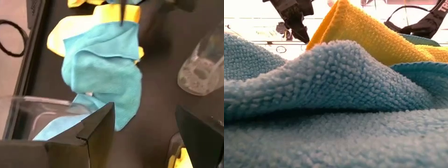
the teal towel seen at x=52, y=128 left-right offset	12.3 cm left
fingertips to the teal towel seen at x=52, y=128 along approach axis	8.2 cm
